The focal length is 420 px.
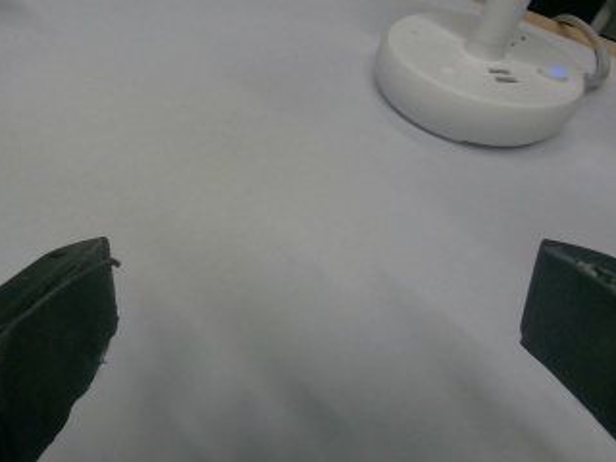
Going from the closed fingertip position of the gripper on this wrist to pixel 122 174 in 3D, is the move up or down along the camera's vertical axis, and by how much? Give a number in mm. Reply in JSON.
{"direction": "up", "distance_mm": 33}

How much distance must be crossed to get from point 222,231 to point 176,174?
1.64 inches

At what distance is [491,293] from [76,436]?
0.156 meters

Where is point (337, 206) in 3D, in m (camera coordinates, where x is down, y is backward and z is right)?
(-0.011, -0.194, 0.013)

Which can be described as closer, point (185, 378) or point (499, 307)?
point (185, 378)

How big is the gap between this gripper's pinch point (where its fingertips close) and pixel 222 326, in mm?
52

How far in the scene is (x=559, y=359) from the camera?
8.3 cm

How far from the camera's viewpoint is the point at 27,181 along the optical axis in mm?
175

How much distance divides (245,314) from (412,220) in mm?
90

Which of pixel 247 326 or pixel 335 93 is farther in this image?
pixel 335 93

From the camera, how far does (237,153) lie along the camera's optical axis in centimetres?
20.8

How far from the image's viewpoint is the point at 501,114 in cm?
22.1

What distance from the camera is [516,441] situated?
136 mm

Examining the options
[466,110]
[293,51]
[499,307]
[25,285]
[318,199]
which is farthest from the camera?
[293,51]

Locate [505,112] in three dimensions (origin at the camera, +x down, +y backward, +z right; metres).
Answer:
(-0.060, -0.221, 0.100)

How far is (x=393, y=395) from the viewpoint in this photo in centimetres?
13.9

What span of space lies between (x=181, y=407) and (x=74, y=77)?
202 mm

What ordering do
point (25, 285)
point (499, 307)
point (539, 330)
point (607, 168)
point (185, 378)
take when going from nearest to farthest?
1. point (25, 285)
2. point (539, 330)
3. point (185, 378)
4. point (499, 307)
5. point (607, 168)

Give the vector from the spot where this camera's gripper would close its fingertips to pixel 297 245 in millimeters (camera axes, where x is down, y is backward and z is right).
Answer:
(0, -62, -4)

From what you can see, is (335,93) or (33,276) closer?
(33,276)

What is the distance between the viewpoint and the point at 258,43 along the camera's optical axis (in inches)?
11.39

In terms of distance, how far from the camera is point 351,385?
139 millimetres

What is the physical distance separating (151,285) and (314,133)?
0.404ft

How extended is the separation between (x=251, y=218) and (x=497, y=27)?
17.6 cm

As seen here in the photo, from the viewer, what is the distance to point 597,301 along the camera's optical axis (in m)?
0.076

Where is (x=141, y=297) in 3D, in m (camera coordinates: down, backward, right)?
(0.024, -0.148, -0.061)

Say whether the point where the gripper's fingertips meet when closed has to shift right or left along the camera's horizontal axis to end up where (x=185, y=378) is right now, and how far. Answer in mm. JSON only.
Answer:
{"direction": "left", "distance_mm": 39}
